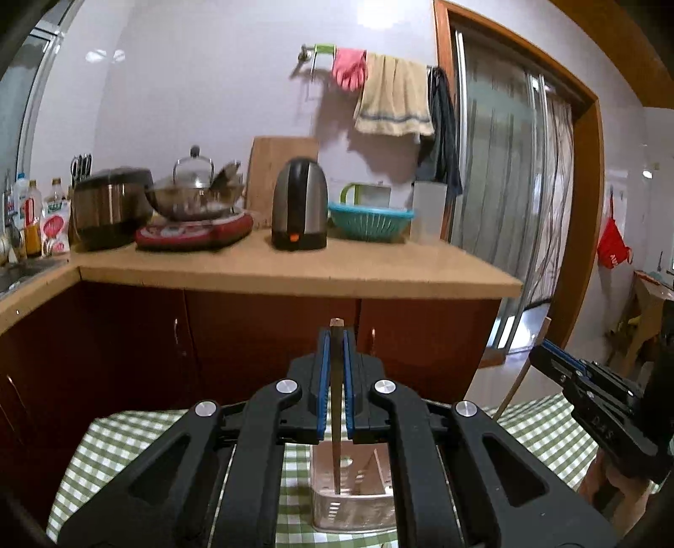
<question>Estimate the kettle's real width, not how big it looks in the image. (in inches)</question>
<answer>The physical width of the kettle comes out to 5.4in.</answer>
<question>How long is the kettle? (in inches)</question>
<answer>The real-world length of the kettle comes to approximately 8.6in.</answer>
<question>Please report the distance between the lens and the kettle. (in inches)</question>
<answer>From the viewpoint of this photo, the kettle is 22.5in away.</answer>
